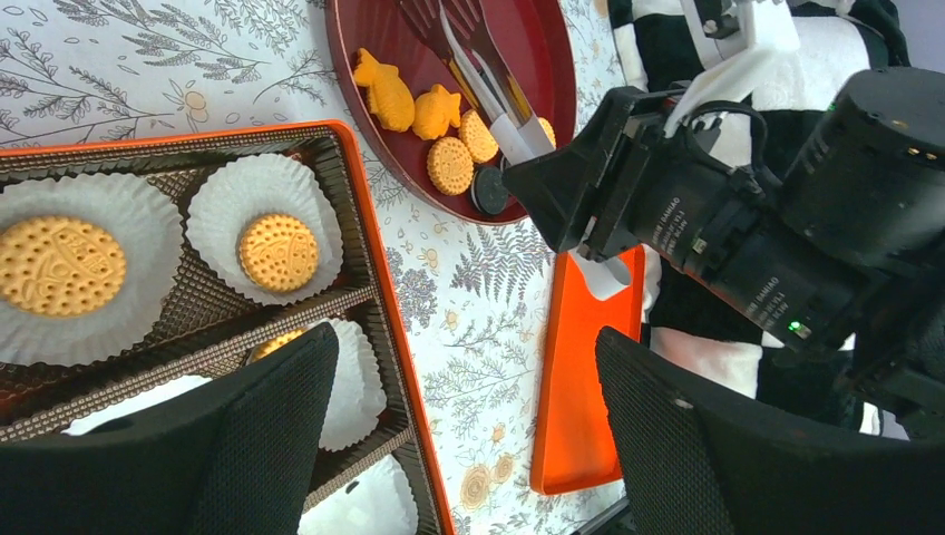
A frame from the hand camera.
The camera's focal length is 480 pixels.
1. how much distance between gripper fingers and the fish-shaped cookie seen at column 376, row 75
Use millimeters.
267 mm.
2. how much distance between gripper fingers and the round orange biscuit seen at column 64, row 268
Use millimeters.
202 mm.
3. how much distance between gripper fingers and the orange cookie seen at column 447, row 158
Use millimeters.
277 mm.
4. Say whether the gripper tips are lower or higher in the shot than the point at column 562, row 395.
Higher.
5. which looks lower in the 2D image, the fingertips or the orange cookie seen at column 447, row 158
The fingertips.
